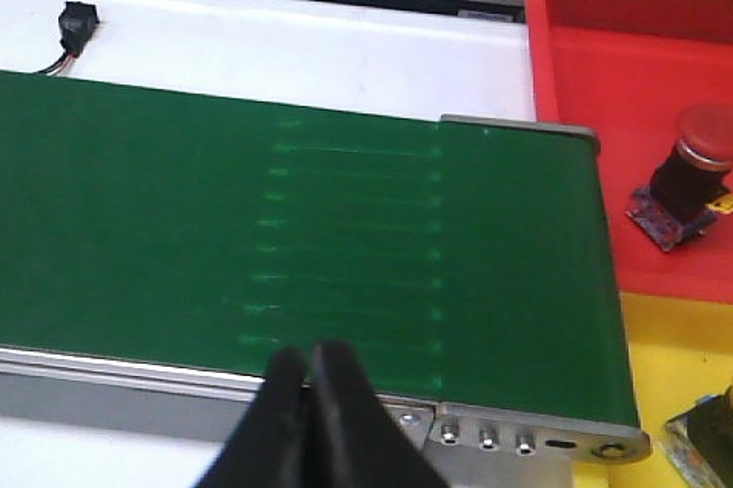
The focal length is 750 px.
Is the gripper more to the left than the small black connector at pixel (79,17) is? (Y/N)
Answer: N.
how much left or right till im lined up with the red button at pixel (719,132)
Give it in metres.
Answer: Right by 0.195 metres.
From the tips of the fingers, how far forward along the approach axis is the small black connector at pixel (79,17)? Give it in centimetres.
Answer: 41.2 centimetres.
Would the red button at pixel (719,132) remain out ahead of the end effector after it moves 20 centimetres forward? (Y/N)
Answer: Y.
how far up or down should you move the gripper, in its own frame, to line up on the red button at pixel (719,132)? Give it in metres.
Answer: Down by 0.028 metres.
